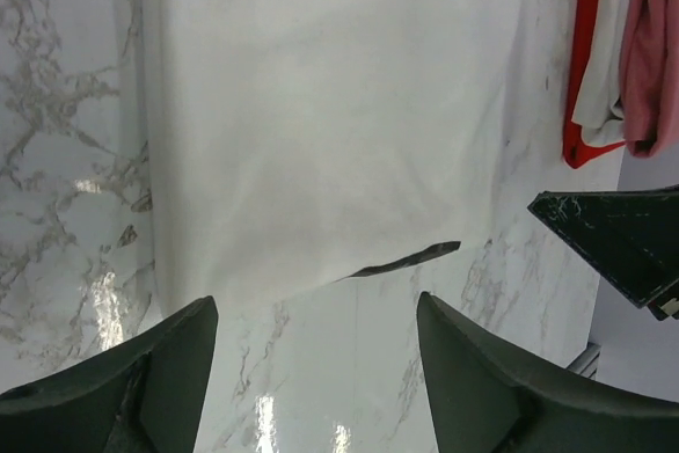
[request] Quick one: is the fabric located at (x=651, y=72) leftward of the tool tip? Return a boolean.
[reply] false
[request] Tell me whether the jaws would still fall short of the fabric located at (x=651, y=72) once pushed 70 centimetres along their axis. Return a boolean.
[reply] false
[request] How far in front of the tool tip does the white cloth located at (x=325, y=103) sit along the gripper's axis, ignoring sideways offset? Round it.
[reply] 11 centimetres
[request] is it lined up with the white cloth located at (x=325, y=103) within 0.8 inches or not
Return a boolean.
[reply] true
